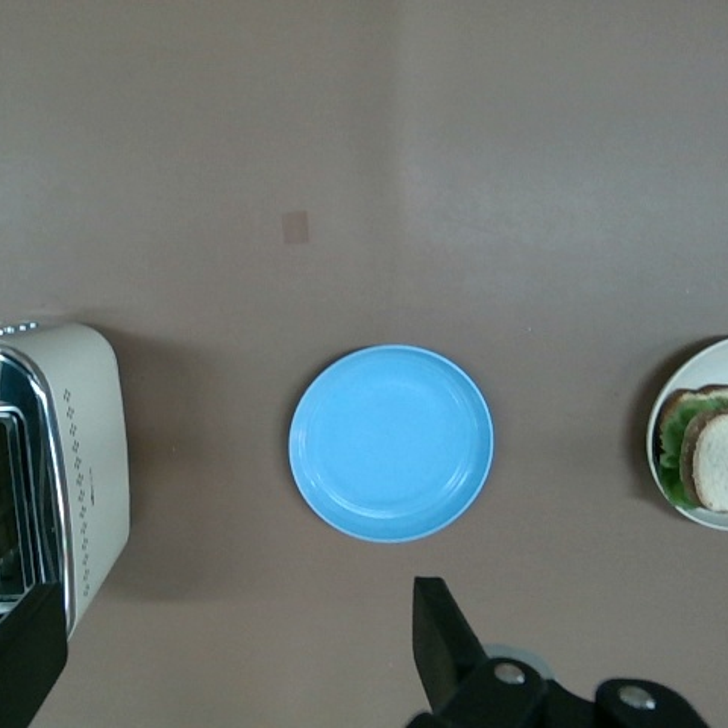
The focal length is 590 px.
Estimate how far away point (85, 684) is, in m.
0.642
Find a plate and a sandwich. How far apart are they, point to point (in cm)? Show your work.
Plate: pixel (392, 425), depth ≈ 58.3 cm
Sandwich: pixel (709, 428), depth ≈ 52.6 cm
Offset in the image plane ≈ 27.7 cm
Depth offset = 58.3 − 52.6 = 5.7 cm
Straight-line distance = √(offset in the image plane² + depth offset²) = √(27.7² + 5.7²) = 28.3 cm
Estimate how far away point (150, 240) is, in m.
0.562
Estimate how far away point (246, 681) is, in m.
0.639
